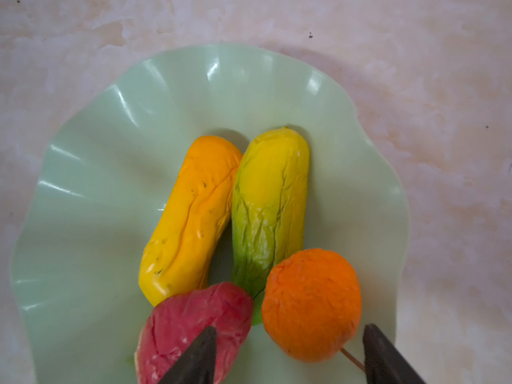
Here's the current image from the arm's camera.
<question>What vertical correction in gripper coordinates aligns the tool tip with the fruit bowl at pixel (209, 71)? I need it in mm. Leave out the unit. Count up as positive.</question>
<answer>93</answer>
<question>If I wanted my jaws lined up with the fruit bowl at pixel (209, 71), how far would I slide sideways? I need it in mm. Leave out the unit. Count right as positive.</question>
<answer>-48</answer>
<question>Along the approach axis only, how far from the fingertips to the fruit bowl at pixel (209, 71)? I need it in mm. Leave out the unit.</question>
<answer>109</answer>
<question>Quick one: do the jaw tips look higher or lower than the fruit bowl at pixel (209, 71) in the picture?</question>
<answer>lower</answer>
